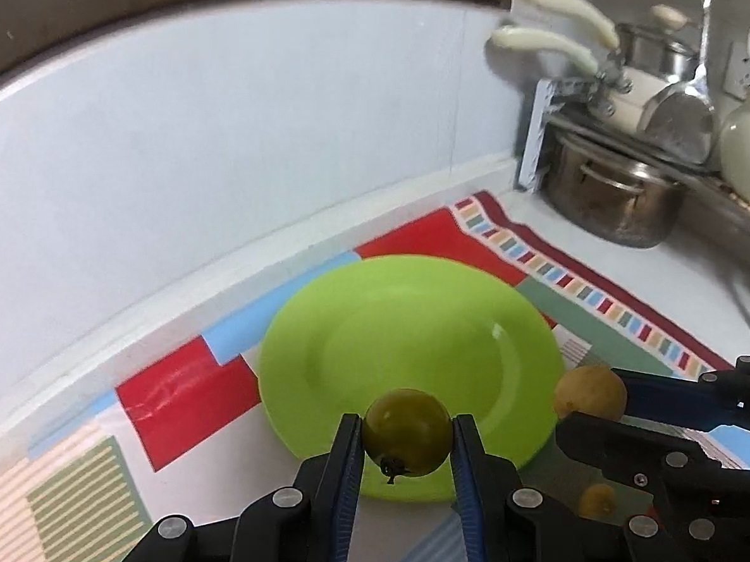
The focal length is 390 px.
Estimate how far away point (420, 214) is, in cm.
39.6
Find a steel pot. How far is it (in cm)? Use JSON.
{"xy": [623, 201], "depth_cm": 38.7}
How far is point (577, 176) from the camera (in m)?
0.41
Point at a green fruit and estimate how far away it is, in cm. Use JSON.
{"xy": [405, 429], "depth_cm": 10.6}
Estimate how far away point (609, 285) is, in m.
0.37
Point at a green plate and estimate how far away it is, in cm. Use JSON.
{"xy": [437, 327], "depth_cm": 31.0}
